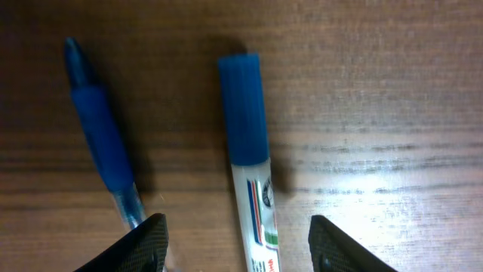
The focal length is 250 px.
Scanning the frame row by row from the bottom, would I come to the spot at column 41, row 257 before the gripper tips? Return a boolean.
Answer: True.
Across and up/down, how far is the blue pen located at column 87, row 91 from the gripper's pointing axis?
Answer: To center the blue pen located at column 87, row 91 on the tool axis, the gripper moves 5.4 cm to the left and 4.9 cm up.
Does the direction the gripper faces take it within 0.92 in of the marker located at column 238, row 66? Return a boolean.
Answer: false
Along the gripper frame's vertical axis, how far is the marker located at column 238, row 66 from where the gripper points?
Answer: The up/down offset of the marker located at column 238, row 66 from the tool axis, in gripper coordinates, is 5.8 cm up.
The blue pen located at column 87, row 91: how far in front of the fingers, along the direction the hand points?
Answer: 1.3 cm or so.
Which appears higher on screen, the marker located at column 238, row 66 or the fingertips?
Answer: The marker located at column 238, row 66 is higher in the frame.
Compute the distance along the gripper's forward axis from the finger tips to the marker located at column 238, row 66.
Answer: The marker located at column 238, row 66 is 1.0 cm ahead.
